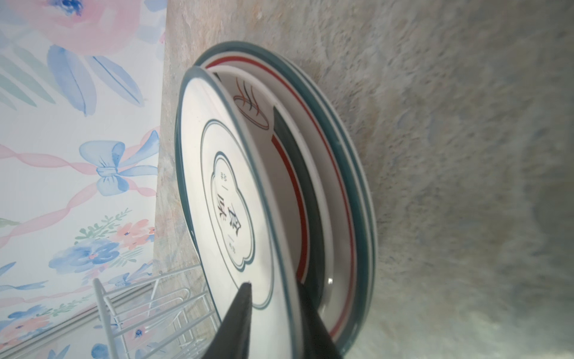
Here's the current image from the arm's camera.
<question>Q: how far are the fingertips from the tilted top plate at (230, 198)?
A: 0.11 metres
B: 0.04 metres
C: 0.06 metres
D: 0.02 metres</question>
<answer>C</answer>
